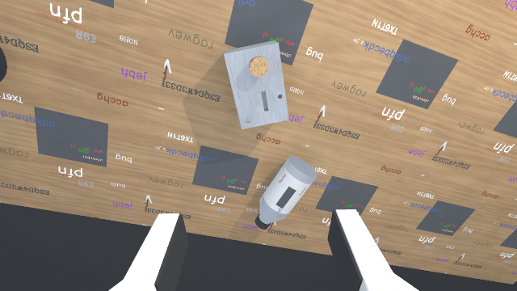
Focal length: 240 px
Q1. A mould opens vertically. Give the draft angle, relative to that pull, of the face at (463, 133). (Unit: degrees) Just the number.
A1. 90

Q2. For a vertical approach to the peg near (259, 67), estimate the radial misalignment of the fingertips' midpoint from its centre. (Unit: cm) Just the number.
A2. 3.9

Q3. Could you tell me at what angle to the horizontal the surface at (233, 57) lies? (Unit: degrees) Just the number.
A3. 1

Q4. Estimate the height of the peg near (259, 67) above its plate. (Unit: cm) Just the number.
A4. 1.2

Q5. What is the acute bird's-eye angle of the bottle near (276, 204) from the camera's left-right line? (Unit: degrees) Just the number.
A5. 61

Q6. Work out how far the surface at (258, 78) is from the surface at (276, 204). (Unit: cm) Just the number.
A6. 22.2

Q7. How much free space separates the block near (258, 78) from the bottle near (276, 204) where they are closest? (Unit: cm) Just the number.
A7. 8.0

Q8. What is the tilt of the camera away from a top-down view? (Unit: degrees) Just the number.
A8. 27

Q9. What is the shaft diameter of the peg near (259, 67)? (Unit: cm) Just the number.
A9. 2.6

